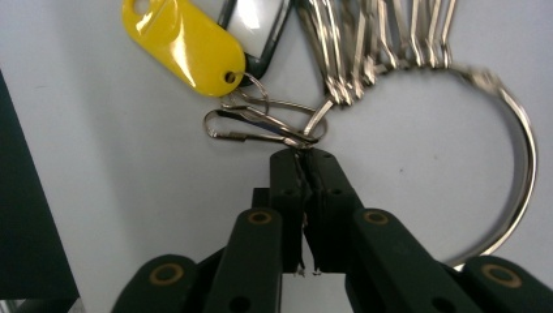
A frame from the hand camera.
| true distance the spot at (406, 91) to the spot at (274, 167) | 5.7 cm |
| true distance the spot at (363, 127) to the spot at (227, 178) | 5.5 cm |
| true distance the spot at (168, 210) to the spot at (198, 123) | 3.9 cm |
| the spot at (274, 167) depth estimate | 8.3 cm |
| the spot at (198, 123) camera distance | 10.7 cm |
